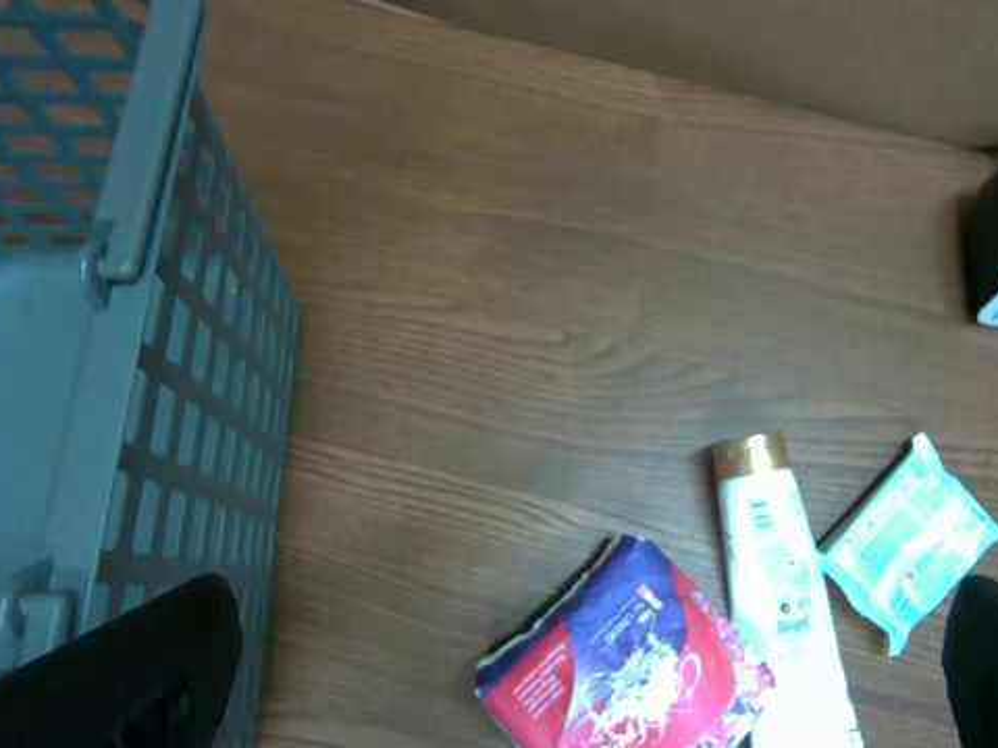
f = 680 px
Measure how far the grey basket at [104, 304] is from the gripper's fingertips.
(a) 18.4cm
(b) 37.4cm
Answer: a
